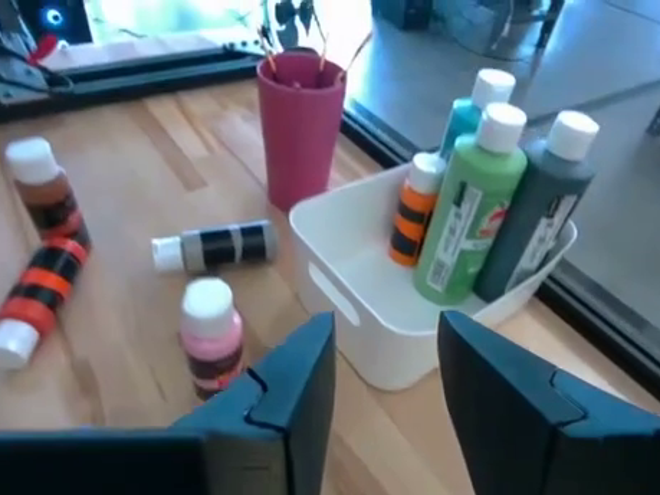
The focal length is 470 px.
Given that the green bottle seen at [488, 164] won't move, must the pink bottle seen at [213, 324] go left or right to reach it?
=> right
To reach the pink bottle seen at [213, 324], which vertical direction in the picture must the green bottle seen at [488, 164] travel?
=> down
